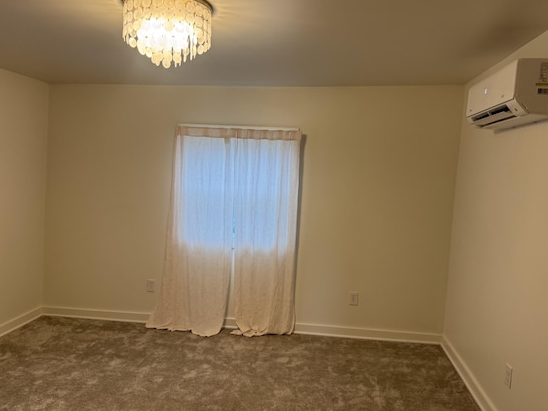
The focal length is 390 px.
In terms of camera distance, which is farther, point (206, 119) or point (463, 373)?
point (206, 119)

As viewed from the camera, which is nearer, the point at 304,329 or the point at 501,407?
the point at 501,407

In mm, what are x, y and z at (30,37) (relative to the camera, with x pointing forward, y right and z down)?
(2379, -1488, -1028)

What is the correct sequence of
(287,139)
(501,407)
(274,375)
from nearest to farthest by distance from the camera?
(501,407), (274,375), (287,139)

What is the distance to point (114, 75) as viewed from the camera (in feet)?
10.9

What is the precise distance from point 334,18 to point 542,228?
1.48m

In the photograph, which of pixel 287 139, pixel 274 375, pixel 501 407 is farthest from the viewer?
pixel 287 139

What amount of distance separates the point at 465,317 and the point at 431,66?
1.89 meters

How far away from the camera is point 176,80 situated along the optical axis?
135 inches

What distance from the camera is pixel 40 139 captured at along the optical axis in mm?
3726

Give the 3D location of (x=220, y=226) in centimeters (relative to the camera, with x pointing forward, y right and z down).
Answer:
(359, -50, 20)

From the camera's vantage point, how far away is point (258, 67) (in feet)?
9.52

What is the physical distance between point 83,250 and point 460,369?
3510 mm

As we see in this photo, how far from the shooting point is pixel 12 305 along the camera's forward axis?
3.53 metres

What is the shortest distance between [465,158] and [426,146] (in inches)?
13.7

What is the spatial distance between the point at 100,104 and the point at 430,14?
3.06 meters

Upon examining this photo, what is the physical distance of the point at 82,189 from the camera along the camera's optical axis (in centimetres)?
381

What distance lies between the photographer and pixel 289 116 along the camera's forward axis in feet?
11.7

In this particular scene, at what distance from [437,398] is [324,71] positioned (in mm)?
2461

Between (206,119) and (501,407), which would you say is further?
(206,119)

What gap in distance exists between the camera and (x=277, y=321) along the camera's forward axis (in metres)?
3.61

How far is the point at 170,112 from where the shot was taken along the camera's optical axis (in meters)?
3.68

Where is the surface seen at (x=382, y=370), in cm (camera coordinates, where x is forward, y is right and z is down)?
(302, 84, 127)
